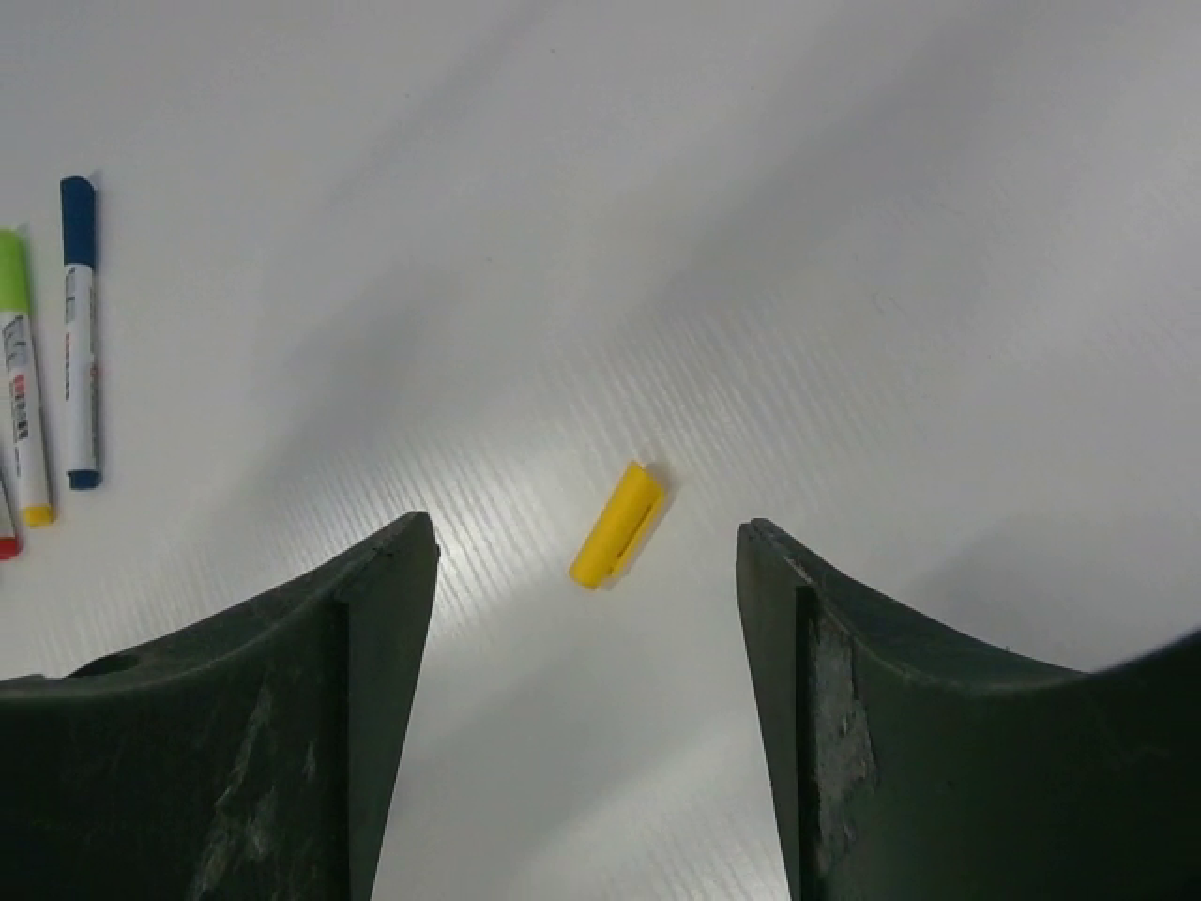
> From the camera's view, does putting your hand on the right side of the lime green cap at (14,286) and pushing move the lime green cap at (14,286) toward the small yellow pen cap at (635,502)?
No.
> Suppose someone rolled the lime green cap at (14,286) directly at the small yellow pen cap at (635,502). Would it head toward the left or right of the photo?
Right.
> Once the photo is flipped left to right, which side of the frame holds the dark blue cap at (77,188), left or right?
Right.
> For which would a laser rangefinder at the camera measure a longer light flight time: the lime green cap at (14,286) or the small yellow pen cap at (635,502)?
The lime green cap.
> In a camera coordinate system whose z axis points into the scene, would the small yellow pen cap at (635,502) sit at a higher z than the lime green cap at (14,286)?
No.
